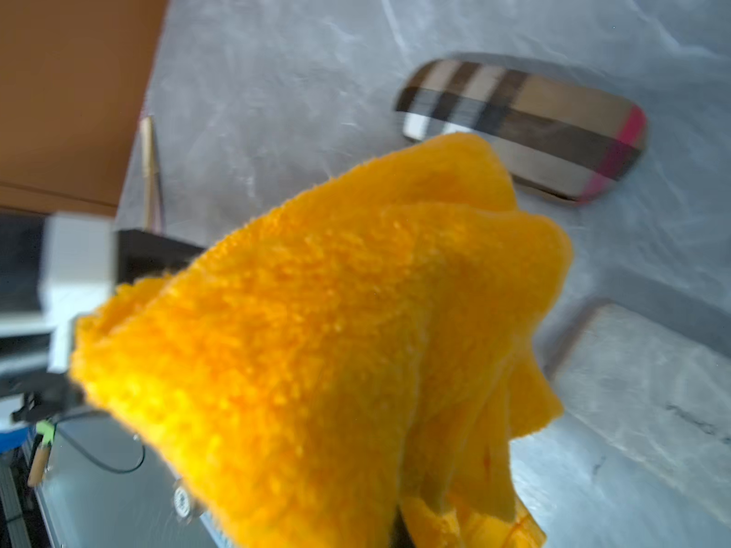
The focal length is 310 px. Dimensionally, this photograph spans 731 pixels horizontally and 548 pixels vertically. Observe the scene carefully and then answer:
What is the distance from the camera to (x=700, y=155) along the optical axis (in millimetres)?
196

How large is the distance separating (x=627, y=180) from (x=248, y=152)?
1.241 ft

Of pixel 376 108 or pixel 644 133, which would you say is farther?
pixel 376 108

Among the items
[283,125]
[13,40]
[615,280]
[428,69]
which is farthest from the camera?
[13,40]

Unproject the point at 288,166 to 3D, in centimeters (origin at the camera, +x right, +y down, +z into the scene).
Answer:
(-9.1, -11.7, 35.1)

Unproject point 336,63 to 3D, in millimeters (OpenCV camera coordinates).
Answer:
(-32, -212, 325)

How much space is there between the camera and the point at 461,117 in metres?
0.224

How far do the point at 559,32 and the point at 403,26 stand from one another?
0.434 ft

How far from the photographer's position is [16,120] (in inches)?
17.34

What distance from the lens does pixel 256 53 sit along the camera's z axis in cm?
38.9

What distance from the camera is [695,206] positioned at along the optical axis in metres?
0.196

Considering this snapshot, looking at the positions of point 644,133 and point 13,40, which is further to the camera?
point 13,40

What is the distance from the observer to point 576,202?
0.223 meters

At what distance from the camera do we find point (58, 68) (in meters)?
0.453

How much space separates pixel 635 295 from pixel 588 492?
0.122 m

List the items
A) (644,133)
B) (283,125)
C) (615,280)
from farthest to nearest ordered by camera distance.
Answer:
(283,125)
(615,280)
(644,133)

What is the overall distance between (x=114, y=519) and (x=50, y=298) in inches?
24.45

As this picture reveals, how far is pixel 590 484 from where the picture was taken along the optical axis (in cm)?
21.2

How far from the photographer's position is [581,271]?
0.220 meters

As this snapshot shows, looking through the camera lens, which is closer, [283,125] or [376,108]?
[376,108]

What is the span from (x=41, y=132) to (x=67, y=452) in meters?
0.603

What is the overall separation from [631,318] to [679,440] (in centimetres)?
5.9

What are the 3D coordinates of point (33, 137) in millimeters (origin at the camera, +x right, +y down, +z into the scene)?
(-551, -210, 463)
